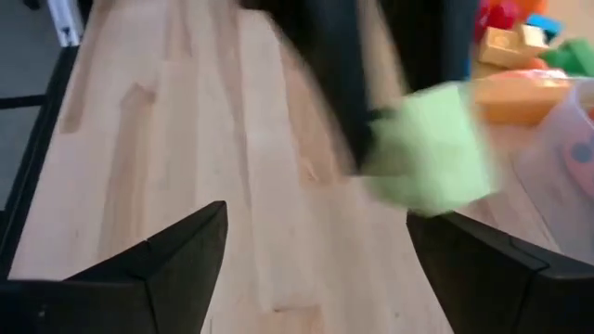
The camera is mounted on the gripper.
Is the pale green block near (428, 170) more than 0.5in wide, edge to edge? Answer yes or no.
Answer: yes
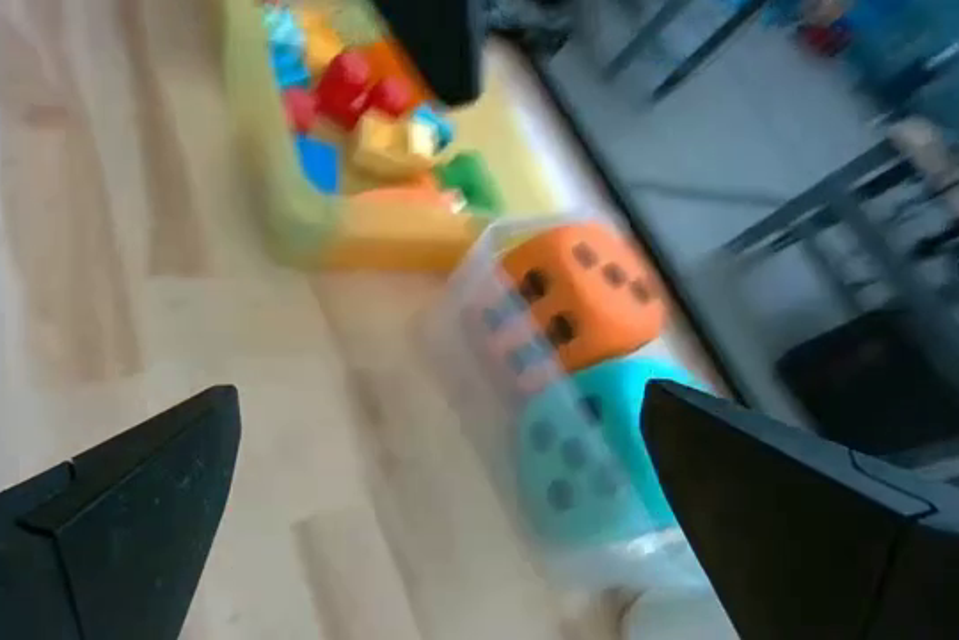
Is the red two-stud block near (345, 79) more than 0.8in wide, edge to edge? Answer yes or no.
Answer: yes
